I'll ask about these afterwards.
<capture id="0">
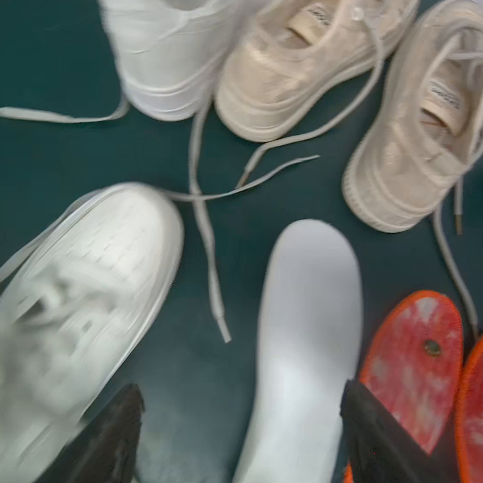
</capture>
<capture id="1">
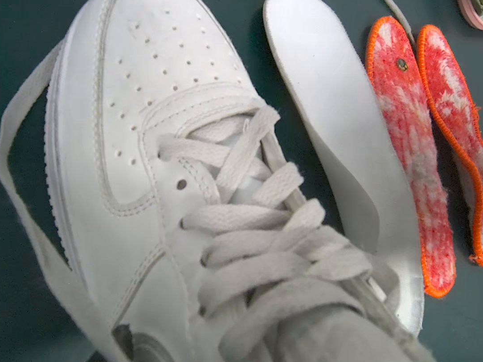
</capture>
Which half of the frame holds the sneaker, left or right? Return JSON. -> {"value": "left"}
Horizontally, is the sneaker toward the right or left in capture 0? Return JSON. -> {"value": "right"}
